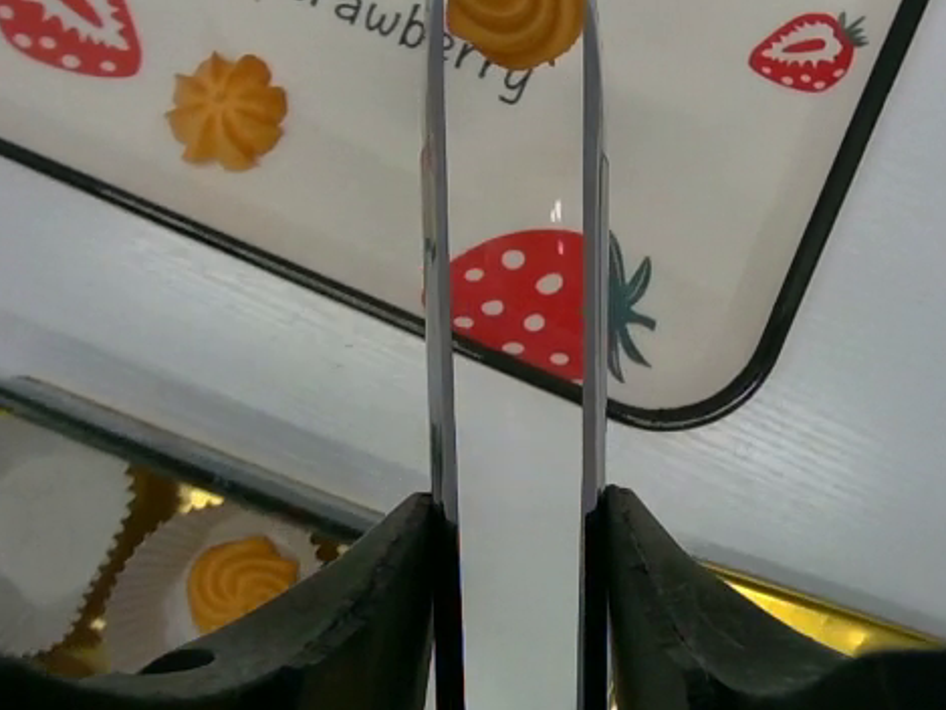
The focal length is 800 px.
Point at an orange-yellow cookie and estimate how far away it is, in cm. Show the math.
Location: (226, 117)
Opposite edges: (174, 101), (284, 120)
Size in pixels = sqrt((284 - 174)^2 + (120 - 101)^2) = 112 px
Real size ≈ 4.1 cm
Distance = focal length * real size / size in pixels = 800 * 4.1 / 112 = 29.3 cm
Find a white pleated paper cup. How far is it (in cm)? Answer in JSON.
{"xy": [15, 511], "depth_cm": 28.8}
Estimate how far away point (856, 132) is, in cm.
29.2
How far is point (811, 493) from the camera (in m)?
0.306
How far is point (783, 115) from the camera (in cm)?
30.1
